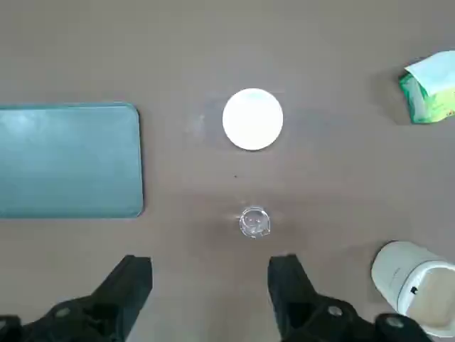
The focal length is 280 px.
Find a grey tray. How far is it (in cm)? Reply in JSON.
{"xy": [67, 160], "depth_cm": 60.4}
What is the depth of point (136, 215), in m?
0.615
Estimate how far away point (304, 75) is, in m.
0.576
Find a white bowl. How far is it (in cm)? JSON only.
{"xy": [252, 120], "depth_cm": 57.9}
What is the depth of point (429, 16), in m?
0.556
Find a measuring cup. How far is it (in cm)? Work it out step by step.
Location: (254, 221)
Edge pixels: (254, 206), (254, 238)
Apparent span = 238 − 206 = 32 px
Physical span ≈ 7.2 cm
Distance = focal length × physical span / apparent span = 280 × 7.2 / 32 = 63.0 cm
